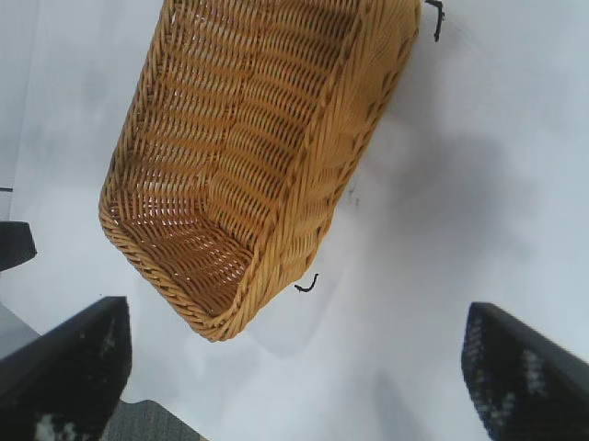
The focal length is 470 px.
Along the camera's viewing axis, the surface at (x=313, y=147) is 0.251 metres out.
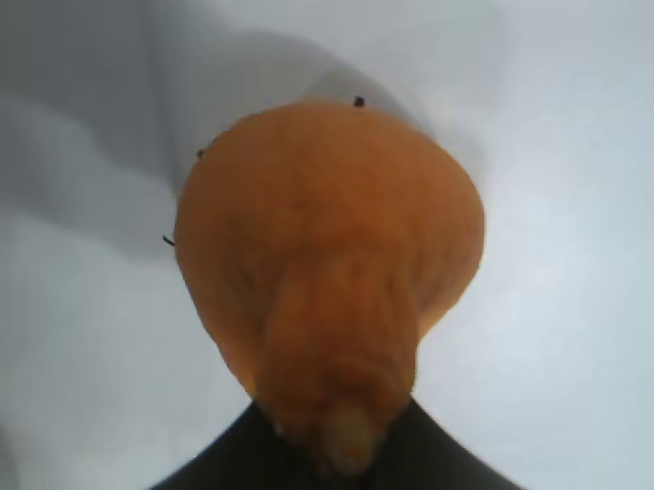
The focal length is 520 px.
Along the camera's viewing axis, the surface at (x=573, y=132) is 0.142 metres out.
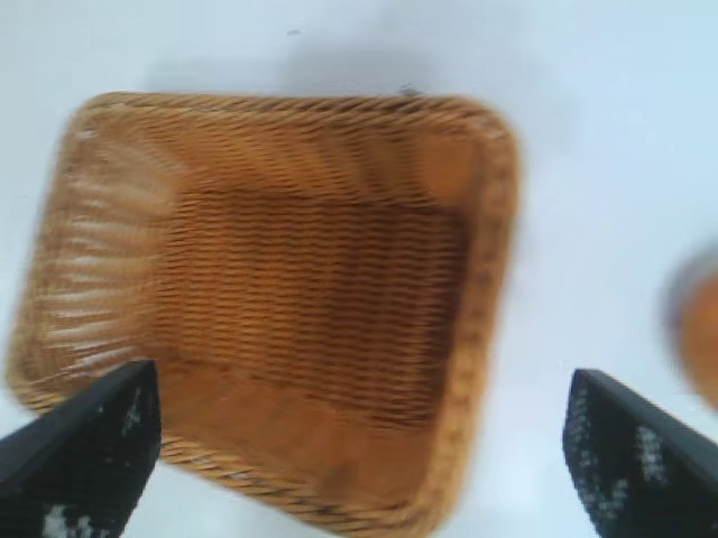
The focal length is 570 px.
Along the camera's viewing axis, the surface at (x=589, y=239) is 0.293 metres out.
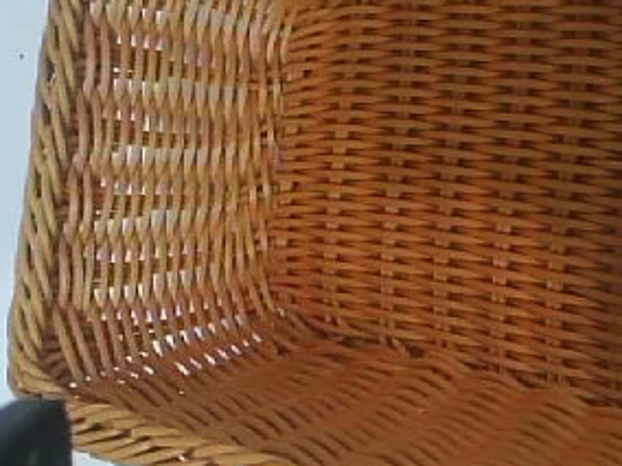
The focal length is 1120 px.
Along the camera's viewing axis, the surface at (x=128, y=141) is 0.342 metres out.
